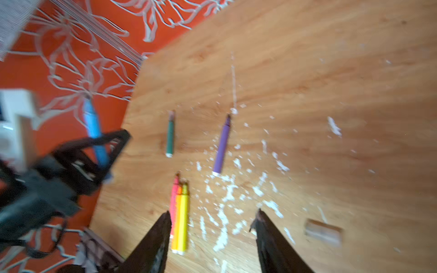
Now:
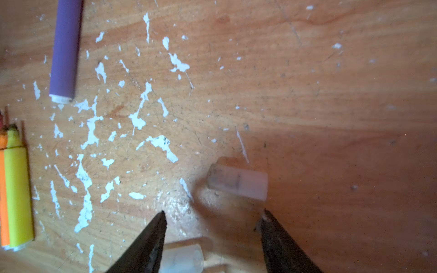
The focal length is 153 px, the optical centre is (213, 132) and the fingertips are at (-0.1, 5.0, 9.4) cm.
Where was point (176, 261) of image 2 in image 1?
out of view
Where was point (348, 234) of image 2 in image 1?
out of view
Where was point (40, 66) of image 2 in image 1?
[202, 155]
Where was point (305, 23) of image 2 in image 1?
[352, 158]
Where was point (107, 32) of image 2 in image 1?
[241, 145]
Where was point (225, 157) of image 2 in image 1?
[312, 219]
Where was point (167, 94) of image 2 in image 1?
[275, 180]
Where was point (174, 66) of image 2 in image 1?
[279, 167]
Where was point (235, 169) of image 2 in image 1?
[321, 227]
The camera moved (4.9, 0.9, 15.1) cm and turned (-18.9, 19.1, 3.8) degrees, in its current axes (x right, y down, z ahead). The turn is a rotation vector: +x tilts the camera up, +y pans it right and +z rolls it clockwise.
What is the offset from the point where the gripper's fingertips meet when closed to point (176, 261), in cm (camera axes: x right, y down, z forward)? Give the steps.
In image 1: out of view, so can't triangulate
Depth ≈ 10.3 cm
Right of the camera ≈ -2.5 cm
Down from the camera ≈ 8.2 cm
Offset = (right, down, depth) - fingertips = (-2.5, 8.2, 10.3) - (-0.1, 5.0, 9.4) = (-2.4, 3.2, 0.9) cm
Is that point where the fingertips would close? no
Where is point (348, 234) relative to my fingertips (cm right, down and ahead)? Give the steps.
In image 1: out of view, so can't triangulate
Depth ≈ 8.4 cm
Right of the camera ≈ 7.4 cm
Down from the camera ≈ 5.3 cm
Offset = (right, down, depth) - fingertips = (7.4, 5.3, 8.4) - (-0.1, 5.0, 9.4) = (7.5, 0.3, -1.0) cm
Is that point where the fingertips would close? no
